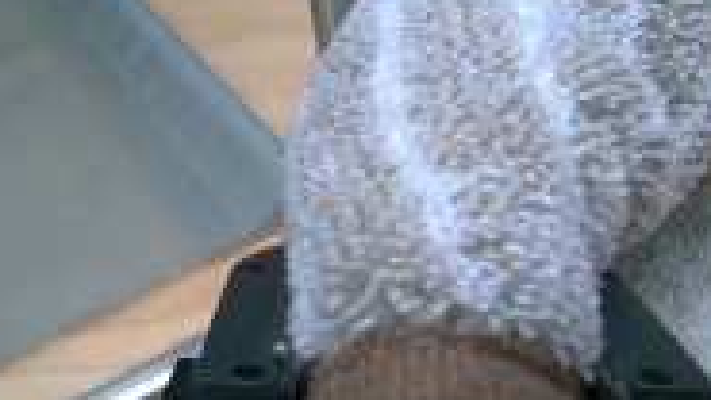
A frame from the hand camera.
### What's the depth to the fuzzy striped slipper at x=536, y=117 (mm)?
Approximately 89 mm.

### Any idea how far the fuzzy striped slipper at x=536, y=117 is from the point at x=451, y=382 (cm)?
I'd say 3.2 cm.

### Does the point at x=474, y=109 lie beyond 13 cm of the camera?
no

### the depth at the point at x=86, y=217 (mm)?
That's 217 mm.

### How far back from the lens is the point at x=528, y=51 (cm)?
9.4 cm or so.

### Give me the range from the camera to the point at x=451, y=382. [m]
I'd estimate 0.070 m.

